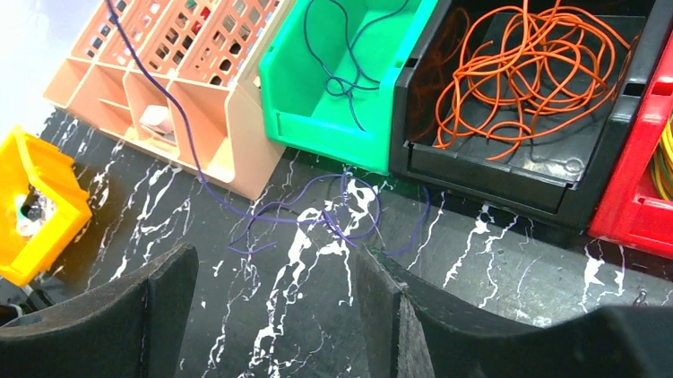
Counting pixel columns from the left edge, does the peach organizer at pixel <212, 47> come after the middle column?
no

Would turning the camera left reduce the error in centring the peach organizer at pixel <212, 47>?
yes

